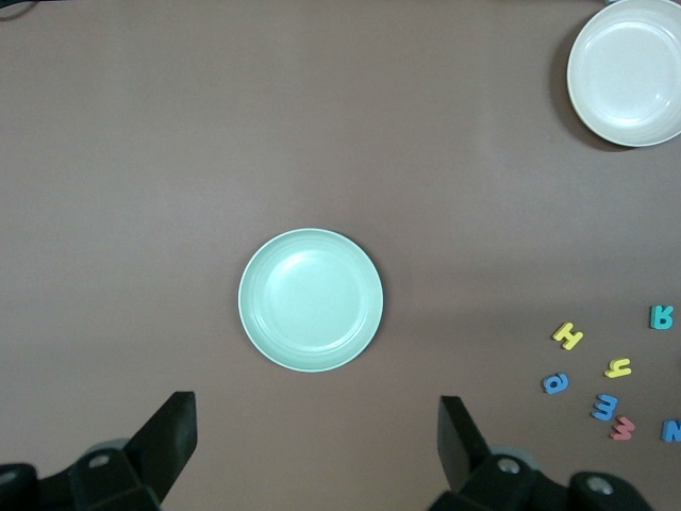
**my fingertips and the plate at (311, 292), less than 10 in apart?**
No.

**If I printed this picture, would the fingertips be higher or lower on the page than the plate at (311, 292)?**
Lower.

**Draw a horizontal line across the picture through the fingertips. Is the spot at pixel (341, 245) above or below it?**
Above.

